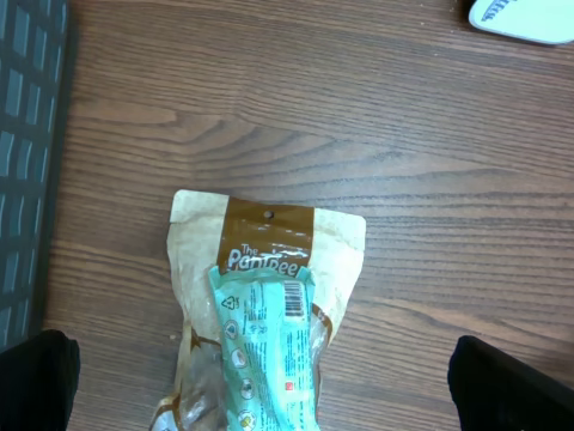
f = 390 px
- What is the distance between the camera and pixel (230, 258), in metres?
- Looks like 0.284 metres.
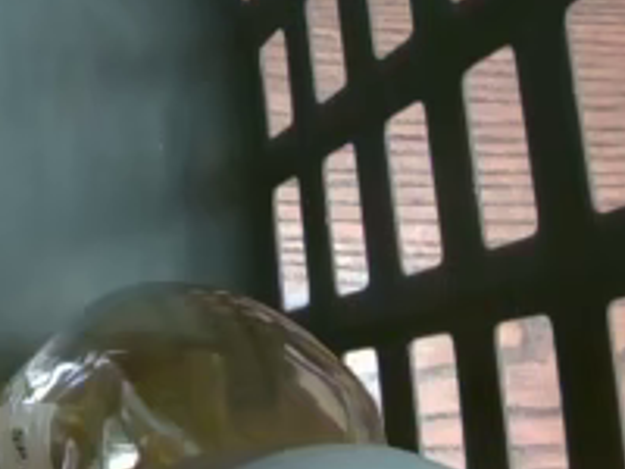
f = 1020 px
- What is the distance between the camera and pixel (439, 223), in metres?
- Looks like 0.165 metres.
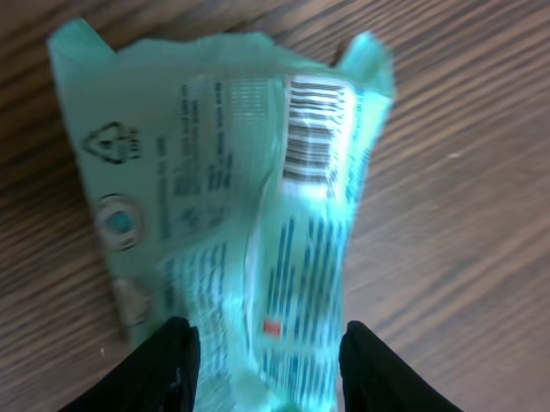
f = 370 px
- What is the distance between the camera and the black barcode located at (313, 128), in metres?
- Looks like 0.085 metres.
